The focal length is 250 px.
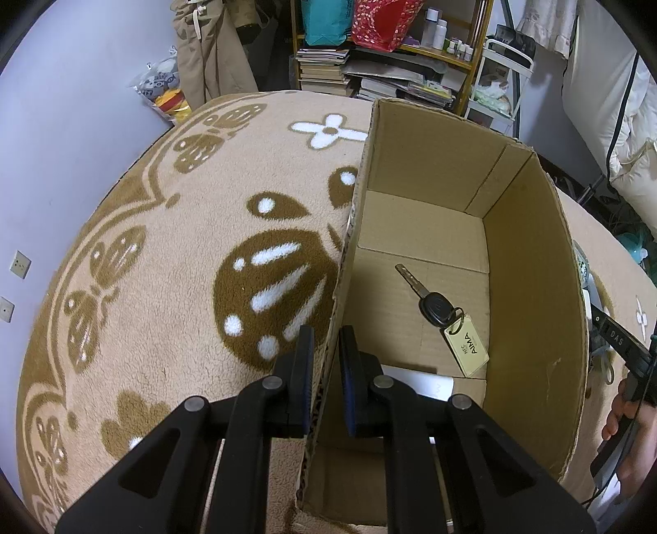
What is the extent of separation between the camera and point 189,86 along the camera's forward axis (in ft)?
2.317

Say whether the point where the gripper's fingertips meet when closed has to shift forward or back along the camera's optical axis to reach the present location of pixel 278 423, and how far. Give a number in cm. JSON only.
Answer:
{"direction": "back", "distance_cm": 6.5}

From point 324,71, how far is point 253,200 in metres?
0.873

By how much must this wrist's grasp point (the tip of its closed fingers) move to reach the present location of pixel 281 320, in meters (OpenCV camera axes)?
(-0.034, 0.007, 0.065)

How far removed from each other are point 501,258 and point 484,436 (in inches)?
7.43

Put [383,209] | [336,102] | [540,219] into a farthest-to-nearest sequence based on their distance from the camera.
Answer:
[336,102], [383,209], [540,219]

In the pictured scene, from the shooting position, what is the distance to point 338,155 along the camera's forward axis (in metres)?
0.280

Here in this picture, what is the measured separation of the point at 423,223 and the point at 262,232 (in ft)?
0.507

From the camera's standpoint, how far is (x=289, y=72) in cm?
82.3

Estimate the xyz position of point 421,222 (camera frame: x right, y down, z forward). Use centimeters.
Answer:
(9.3, -4.4, 23.0)

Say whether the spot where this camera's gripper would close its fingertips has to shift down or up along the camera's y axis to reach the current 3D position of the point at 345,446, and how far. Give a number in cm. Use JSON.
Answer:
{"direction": "down", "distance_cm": 9.6}

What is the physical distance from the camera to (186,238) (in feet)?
0.759

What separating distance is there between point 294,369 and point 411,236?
0.177 meters

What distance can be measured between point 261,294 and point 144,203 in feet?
0.736

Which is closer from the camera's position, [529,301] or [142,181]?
[529,301]

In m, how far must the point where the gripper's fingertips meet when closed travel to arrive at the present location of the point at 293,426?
0.067

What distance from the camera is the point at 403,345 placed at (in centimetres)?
18.7

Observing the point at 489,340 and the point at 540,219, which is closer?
the point at 540,219

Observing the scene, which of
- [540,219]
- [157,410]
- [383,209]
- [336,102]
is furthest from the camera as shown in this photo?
[336,102]

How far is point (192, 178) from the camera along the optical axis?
276mm

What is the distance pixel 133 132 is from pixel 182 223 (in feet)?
3.290

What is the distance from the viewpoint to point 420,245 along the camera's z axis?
22.1 cm

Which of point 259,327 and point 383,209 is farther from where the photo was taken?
point 383,209

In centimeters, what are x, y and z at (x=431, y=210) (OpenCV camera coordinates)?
(10.8, -5.9, 23.6)

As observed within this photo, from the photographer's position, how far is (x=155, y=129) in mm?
847

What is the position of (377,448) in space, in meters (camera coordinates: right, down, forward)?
(0.040, 0.136, 0.153)

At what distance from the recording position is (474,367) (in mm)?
175
